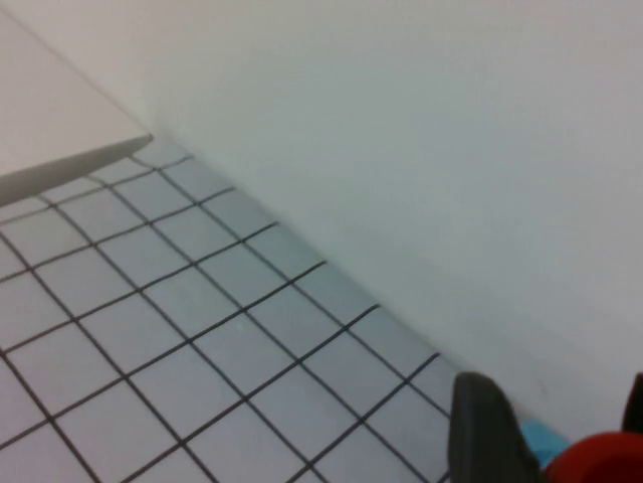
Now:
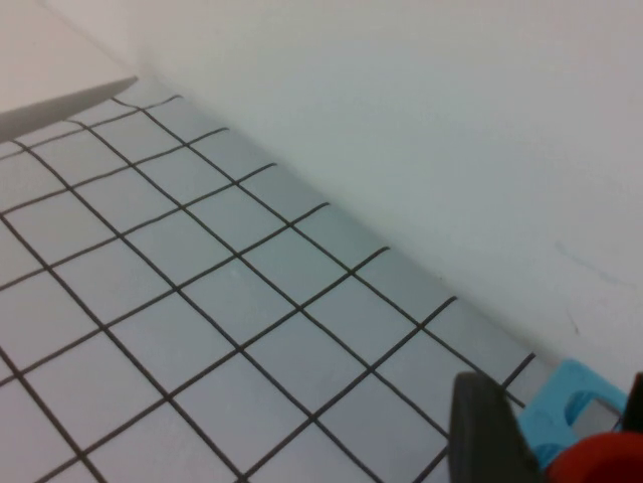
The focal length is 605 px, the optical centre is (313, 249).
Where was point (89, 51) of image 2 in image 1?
[108, 110]
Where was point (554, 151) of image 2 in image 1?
[523, 237]
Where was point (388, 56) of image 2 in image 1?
[383, 144]
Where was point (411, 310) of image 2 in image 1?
[398, 365]
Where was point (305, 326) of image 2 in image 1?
[304, 378]
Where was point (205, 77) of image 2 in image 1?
[217, 143]
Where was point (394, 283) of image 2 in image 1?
[383, 339]
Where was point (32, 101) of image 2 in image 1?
[56, 157]
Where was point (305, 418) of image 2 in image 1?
[303, 465]
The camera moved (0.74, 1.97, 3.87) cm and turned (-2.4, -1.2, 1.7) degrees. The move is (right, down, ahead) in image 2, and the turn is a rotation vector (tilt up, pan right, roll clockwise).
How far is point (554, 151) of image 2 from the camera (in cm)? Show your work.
Match in image 1: (523, 237)
Lens distortion: small
With the camera's turn undone = (523, 237) rotated by (2.4, 1.2, -1.7) degrees = (537, 205)
Parallax in y = 205 - 151 = 54 px
Pixels from centre = 205 - 249 = -44 px
Depth = (focal length * move down - pixels from centre * move ahead) / parallax = (605 * 1.97 - (-44) * 3.87) / 54 = (1191.85 - (-170.28)) / 54 = 1362.13 / 54 = 25.2 cm
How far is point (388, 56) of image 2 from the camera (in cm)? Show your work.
Match in image 1: (383, 144)
Lens distortion: small
With the camera's turn undone = (383, 144) rotated by (2.4, 1.2, -1.7) degrees = (393, 115)
Parallax in y = 115 - 56 = 59 px
Pixels from centre = 115 - 249 = -134 px
Depth = (focal length * move down - pixels from centre * move ahead) / parallax = (605 * 1.97 - (-134) * 3.87) / 59 = (1191.85 - (-518.58)) / 59 = 1710.43 / 59 = 29.0 cm
